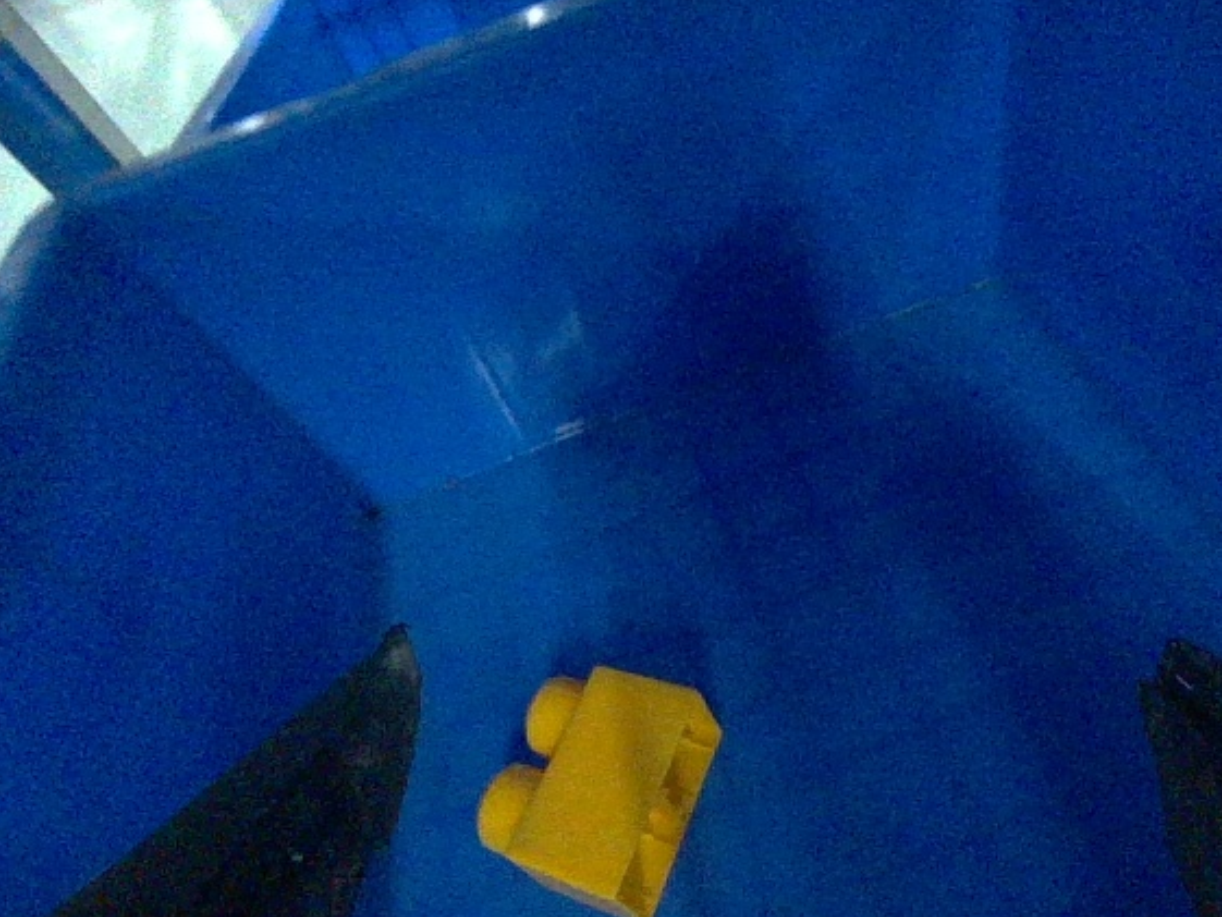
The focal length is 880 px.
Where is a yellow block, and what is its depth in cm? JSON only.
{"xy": [593, 826], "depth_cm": 24.2}
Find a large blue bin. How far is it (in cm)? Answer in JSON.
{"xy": [848, 343], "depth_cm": 38.7}
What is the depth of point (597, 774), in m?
0.252
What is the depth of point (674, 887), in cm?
25.7
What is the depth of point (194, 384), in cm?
30.4
